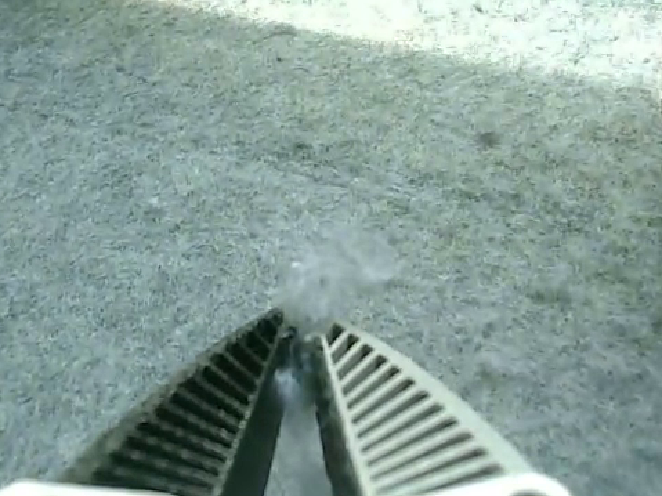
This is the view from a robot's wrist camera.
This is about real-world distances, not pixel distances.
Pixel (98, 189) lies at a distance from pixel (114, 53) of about 7.7 centimeters.
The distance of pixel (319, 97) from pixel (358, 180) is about 4.5 centimeters.
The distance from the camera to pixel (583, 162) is 21.0 centimeters.
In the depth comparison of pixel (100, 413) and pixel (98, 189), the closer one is pixel (100, 413).
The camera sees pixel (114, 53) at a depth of 27.9 centimeters.
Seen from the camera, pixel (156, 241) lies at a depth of 22.4 centimeters.
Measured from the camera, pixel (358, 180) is 22.2 centimeters away.
